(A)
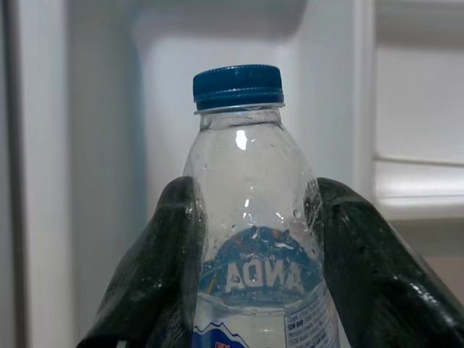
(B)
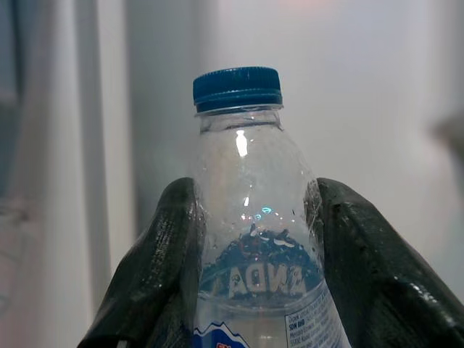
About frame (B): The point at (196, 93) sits 3.4 in from the camera.
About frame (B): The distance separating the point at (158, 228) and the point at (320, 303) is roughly 2.1 in.
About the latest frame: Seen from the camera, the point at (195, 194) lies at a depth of 3.5 in.
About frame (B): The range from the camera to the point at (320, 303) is 3.4 in.
